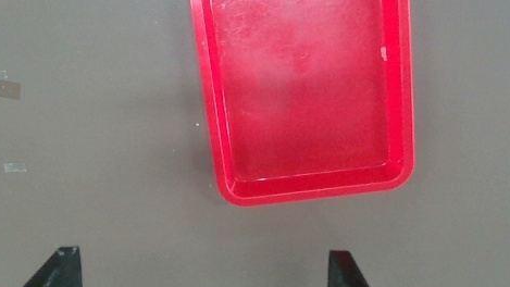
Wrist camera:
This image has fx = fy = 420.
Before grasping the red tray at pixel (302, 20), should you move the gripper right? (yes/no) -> Yes.
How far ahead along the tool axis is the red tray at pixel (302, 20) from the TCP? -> About 39.3 cm.
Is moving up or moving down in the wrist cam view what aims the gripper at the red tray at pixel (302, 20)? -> Up.
